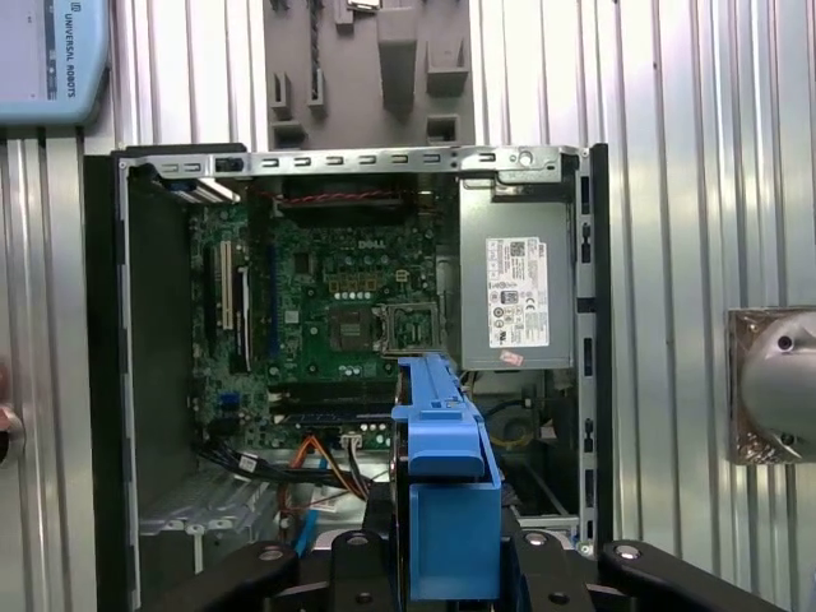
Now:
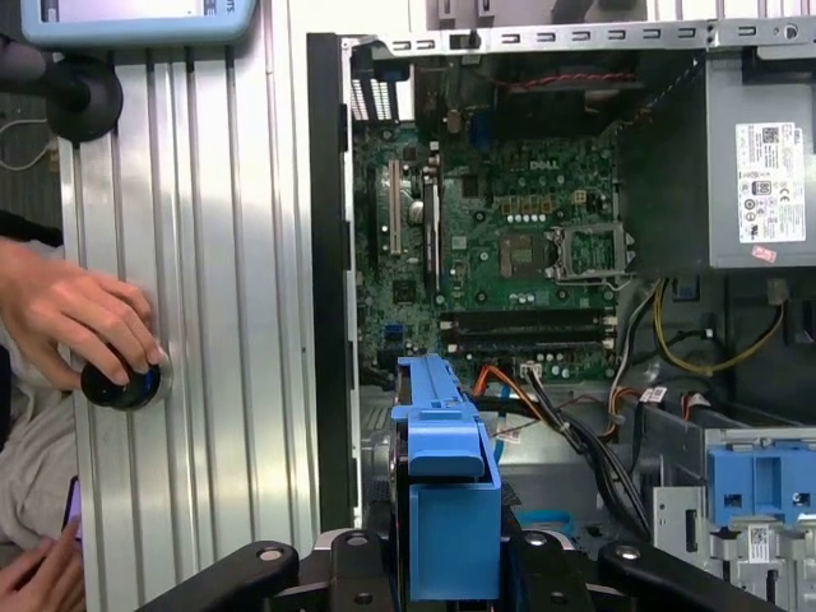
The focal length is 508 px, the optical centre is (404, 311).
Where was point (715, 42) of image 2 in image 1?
[459, 167]
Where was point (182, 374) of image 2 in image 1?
[36, 436]
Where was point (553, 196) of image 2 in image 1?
[380, 274]
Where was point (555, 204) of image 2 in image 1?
[381, 281]
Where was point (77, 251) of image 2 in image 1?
out of view
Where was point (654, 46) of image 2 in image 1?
[403, 170]
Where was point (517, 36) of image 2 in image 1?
[276, 160]
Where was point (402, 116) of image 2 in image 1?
[233, 200]
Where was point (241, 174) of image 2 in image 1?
hidden
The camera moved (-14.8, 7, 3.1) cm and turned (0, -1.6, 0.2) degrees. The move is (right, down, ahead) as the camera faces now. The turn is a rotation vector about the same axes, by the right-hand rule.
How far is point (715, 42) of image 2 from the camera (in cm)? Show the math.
In image 1: (459, 167)
Lens distortion: small
Without the rotation = (459, 167) rotated by (0, 1.6, -0.2) degrees = (473, 166)
Disparity in x = 473 - 715 = -242 px
Pixels from centre = 473 - 404 = 69 px
Depth = (focal length · move right - pixels from centre · move ahead) / disparity = (508 · (-14.8) - 69 · 3.1) / (-242) = (-7518.4 - 213.9) / (-242) = -7732.3 / (-242) = 32.0 cm
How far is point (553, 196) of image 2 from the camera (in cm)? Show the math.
In image 1: (380, 274)
Lens distortion: small
Without the rotation = (380, 274) rotated by (0, 1.6, -0.2) degrees = (394, 274)
Disparity in x = 394 - 553 = -159 px
Pixels from centre = 394 - 404 = -10 px
Depth = (focal length · move right - pixels from centre · move ahead) / disparity = (508 · (-14.8) - (-10) · 3.1) / (-159) = (-7518.4 - (-31)) / (-159) = -7487.4 / (-159) = 47.1 cm
